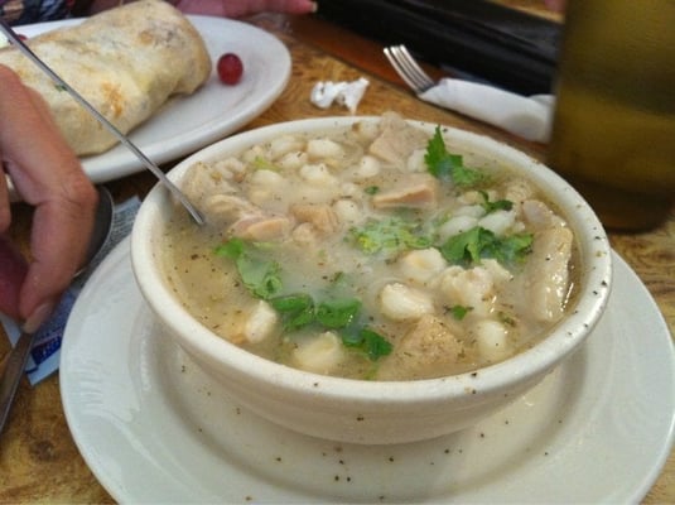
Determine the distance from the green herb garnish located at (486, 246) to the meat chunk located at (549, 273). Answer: ~1.0 inches
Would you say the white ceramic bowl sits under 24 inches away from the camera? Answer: Yes
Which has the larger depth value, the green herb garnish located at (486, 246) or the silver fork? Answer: The silver fork
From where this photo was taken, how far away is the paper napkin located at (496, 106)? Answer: ~22.7 inches
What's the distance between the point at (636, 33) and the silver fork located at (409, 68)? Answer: ~7.2 inches
